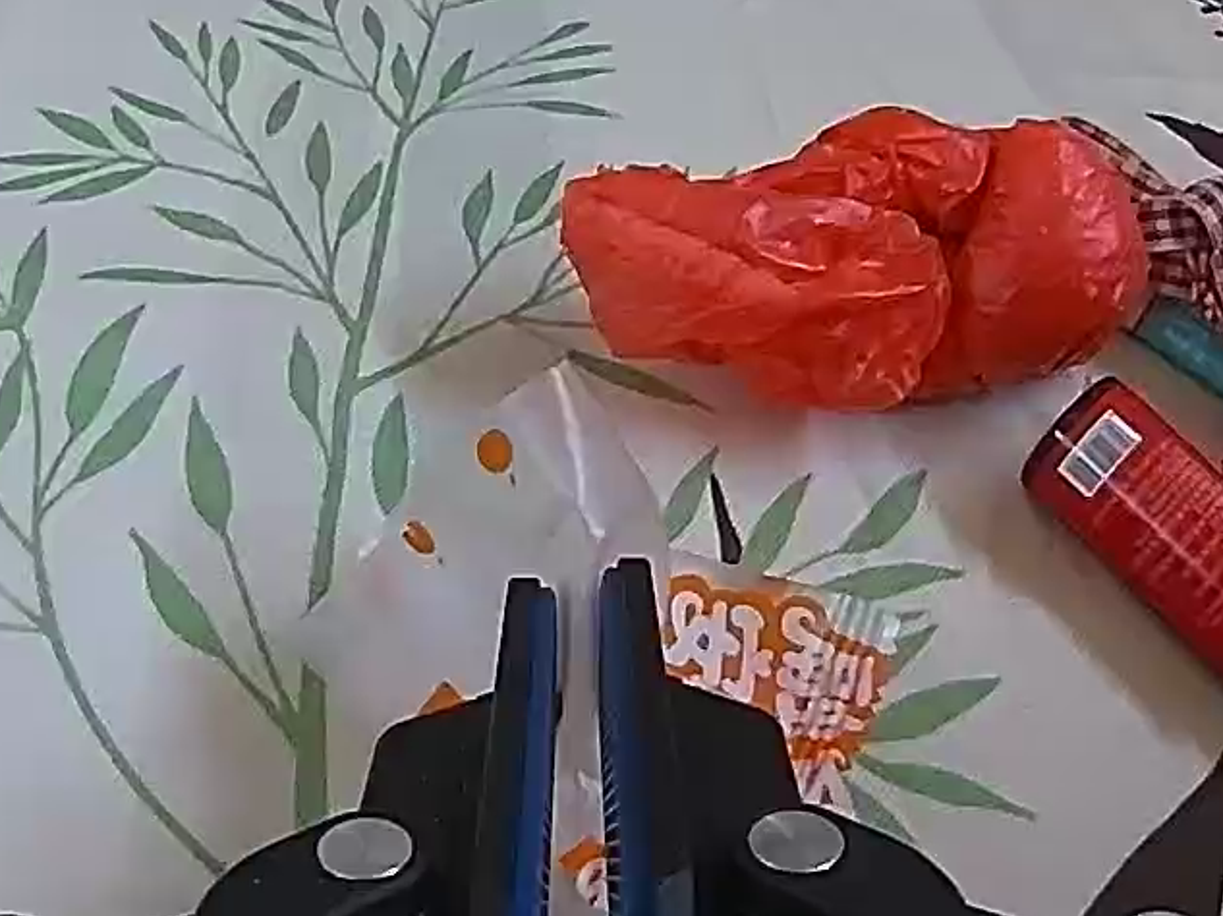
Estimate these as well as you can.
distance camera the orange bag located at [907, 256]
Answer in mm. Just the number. 175
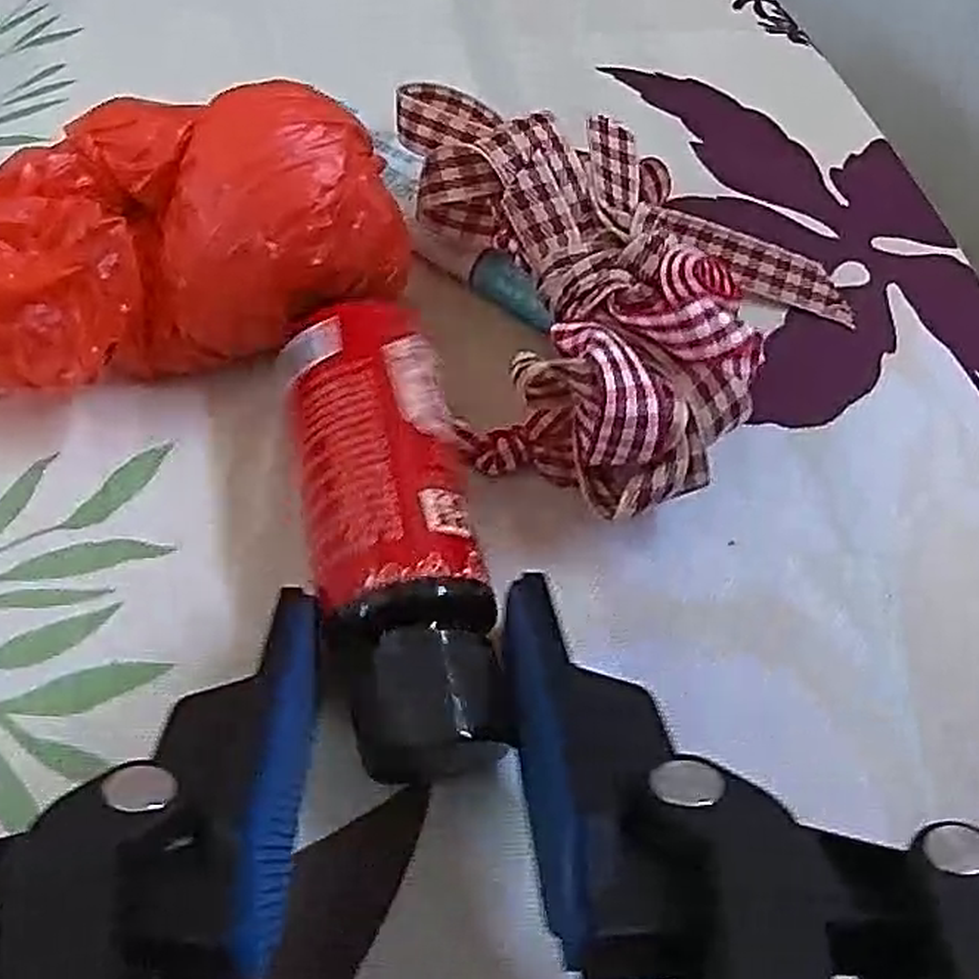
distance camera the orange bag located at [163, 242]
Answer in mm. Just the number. 137
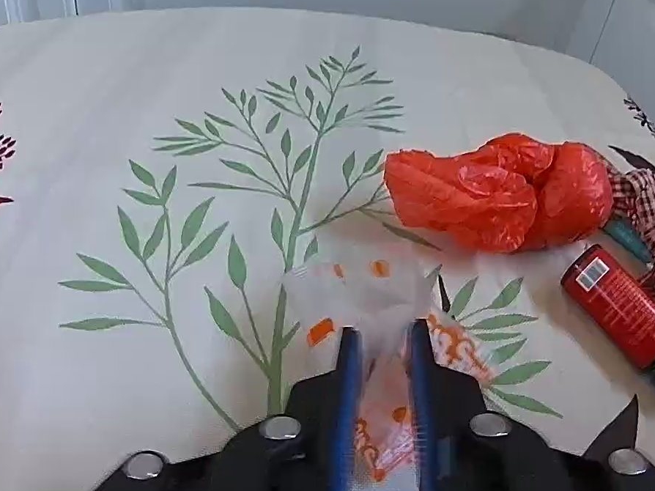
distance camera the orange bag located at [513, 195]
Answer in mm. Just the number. 166
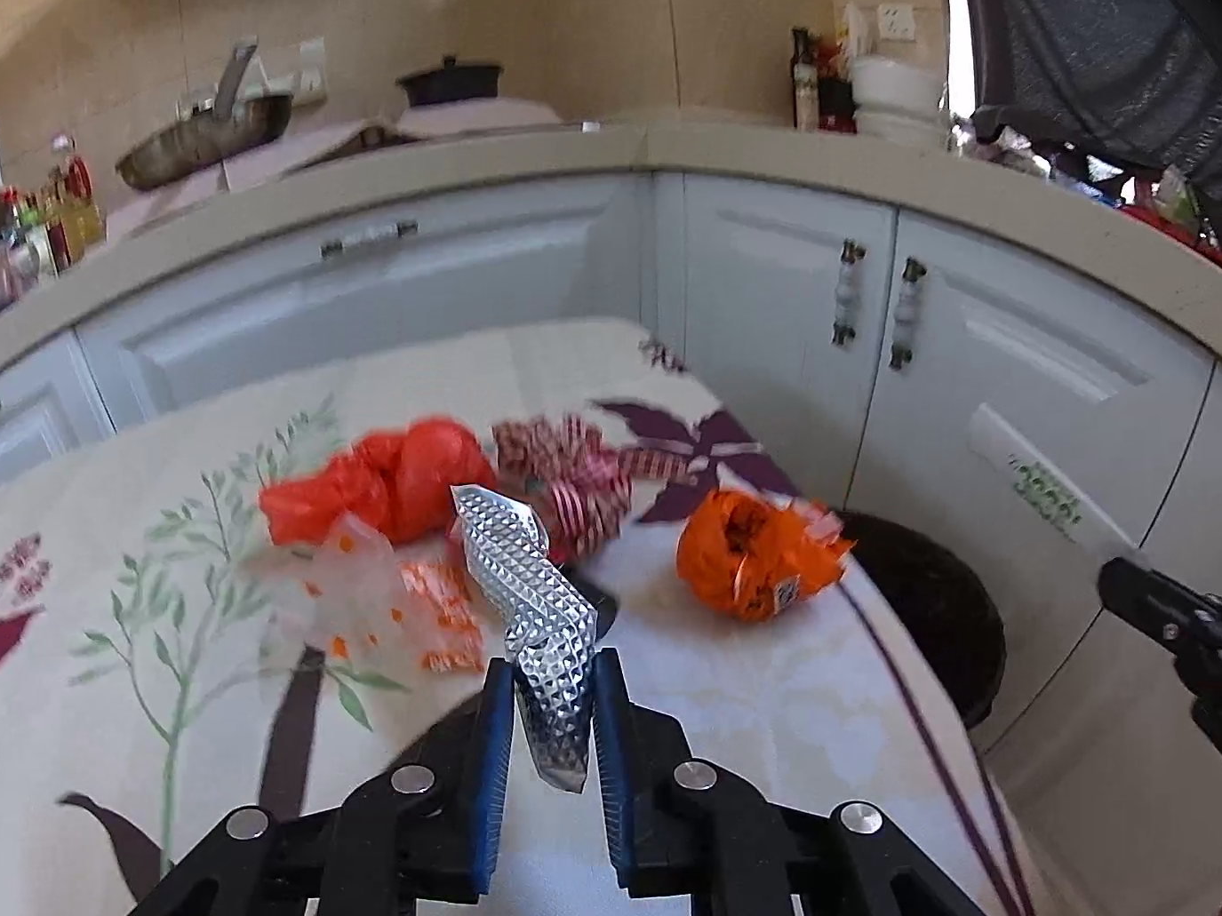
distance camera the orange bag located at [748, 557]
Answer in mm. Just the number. 166
